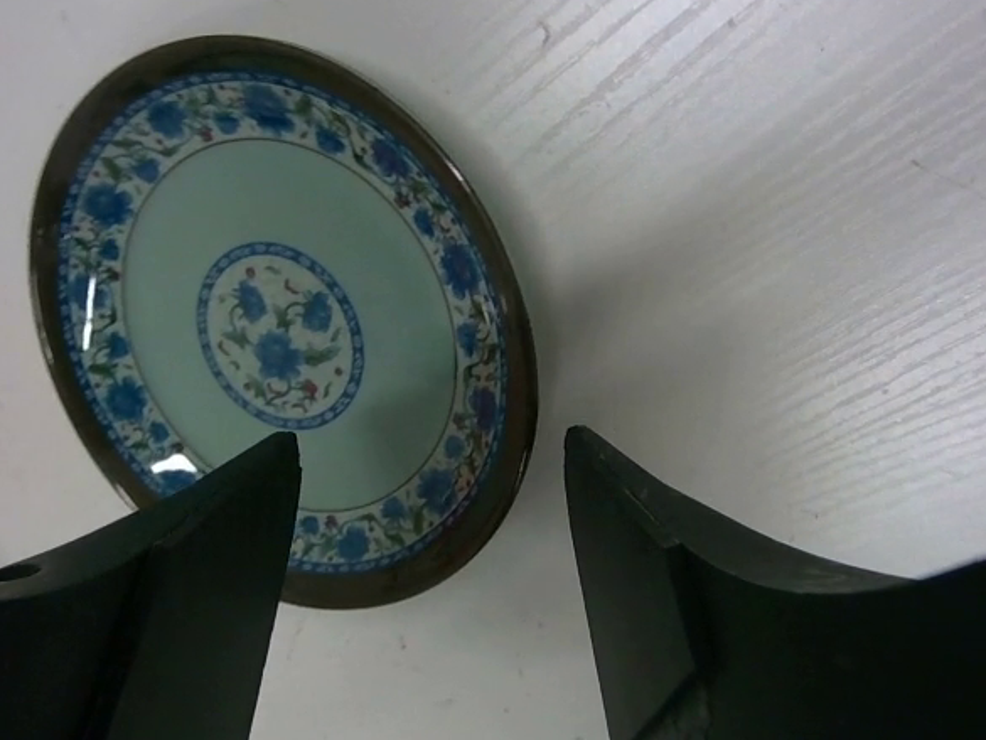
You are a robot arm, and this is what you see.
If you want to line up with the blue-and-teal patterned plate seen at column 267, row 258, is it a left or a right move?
left

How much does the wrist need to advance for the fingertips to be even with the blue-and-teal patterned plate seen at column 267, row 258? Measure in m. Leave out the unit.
0.053

